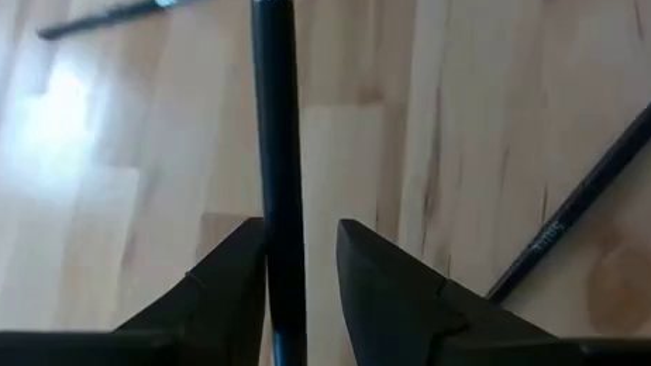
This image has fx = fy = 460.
<question>How much reach is still needed along the approach axis to get level with the thin brush at (524, 263)?</question>
<answer>About 2.8 cm.</answer>
<question>What distance is the handle at (650, 118) from the robot's fingertips?</question>
<answer>About 11.3 cm.</answer>
<question>Shift the hand to face the thin brush at (524, 263): how much over and up or down?</question>
<answer>Right 7.2 cm, down 2.4 cm.</answer>
